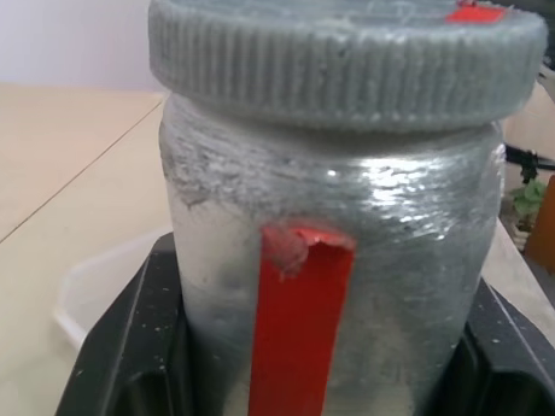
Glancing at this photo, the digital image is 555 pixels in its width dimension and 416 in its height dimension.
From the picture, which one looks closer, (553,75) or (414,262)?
(414,262)

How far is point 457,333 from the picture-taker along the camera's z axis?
65 mm

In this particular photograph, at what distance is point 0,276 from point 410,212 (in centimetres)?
28.6

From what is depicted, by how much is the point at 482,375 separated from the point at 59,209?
0.34 metres

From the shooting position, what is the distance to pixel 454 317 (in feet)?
0.20

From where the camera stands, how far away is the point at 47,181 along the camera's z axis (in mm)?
388

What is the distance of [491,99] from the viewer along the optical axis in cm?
5.3

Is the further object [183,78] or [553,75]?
[553,75]

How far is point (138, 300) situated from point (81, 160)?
397 mm

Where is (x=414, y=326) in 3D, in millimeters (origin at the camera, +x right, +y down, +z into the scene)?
(17, 14, 59)

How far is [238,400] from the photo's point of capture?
66mm

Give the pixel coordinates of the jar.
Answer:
(327,269)

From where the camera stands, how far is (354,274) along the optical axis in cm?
5.5

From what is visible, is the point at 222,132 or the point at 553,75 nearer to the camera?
the point at 222,132

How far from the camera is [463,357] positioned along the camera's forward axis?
6.6cm

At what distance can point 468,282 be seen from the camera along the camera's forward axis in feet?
0.20

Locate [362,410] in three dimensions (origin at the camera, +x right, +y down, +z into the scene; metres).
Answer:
(0.011, 0.027, 0.064)
